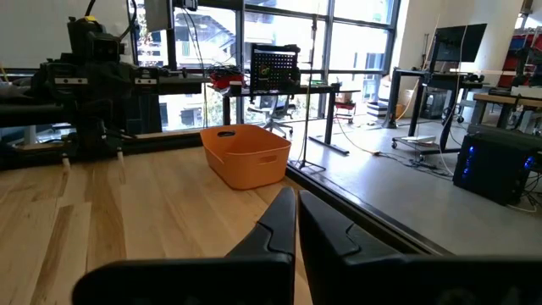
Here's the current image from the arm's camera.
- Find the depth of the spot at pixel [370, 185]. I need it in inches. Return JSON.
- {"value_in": 102.1}
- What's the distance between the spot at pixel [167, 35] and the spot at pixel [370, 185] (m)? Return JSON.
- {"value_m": 2.086}
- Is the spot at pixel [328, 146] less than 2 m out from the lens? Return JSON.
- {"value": false}
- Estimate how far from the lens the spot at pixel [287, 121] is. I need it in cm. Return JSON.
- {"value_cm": 400.8}
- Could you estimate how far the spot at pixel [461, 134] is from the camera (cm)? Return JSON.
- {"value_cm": 340.9}
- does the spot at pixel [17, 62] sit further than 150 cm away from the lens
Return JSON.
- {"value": true}
